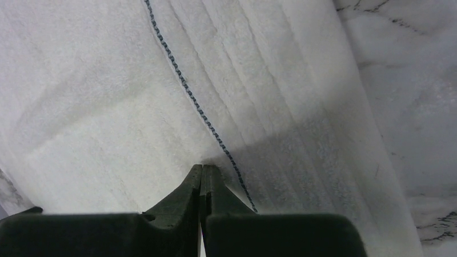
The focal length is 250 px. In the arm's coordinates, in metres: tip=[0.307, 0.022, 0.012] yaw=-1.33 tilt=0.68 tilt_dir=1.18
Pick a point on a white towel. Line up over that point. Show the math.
White towel: pixel (92, 131)
Where the gripper would land: (206, 168)
Offset right in the image ≈ -0.113 m
Offset up in the image ≈ -0.004 m
Image right, in the arm's axes = (cos(yaw), sin(yaw)) = (cos(-1.33), sin(-1.33)) = (0.238, -0.971)
Image up, in the arm's axes = (-sin(yaw), cos(yaw)) = (0.971, 0.238)
Move = offset right · image right + offset up · image up = -0.113 · (0.238, -0.971) + (-0.004) · (0.971, 0.238) = (-0.031, 0.109) m
New position = tip + move = (0.307, 0.022) + (-0.031, 0.109) = (0.276, 0.131) m
Distance to move = √((-0.031)² + 0.109²) = 0.113 m
Lined up already (within 0.02 m)? 0.113 ≥ 0.02, so no
